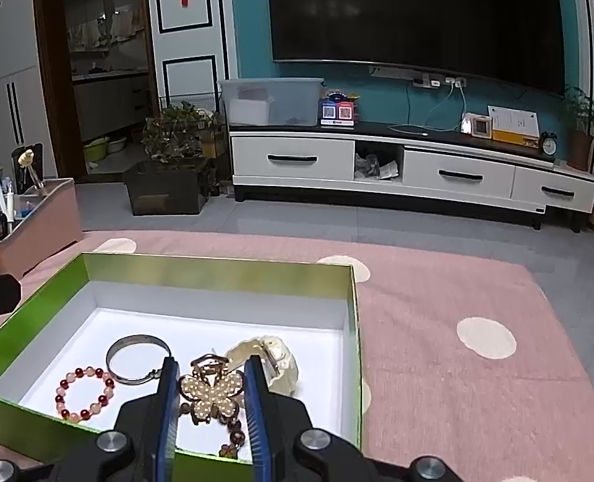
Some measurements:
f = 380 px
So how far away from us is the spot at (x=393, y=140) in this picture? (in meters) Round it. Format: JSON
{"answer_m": 1.72}
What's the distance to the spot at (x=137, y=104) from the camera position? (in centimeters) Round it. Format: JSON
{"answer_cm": 352}
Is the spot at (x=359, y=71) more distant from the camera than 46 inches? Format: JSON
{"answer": true}
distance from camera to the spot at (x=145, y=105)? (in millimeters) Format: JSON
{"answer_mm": 3633}
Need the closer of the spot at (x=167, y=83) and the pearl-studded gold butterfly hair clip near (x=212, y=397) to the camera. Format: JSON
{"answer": "pearl-studded gold butterfly hair clip near (x=212, y=397)"}
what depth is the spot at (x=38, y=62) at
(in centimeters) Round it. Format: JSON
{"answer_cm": 200}
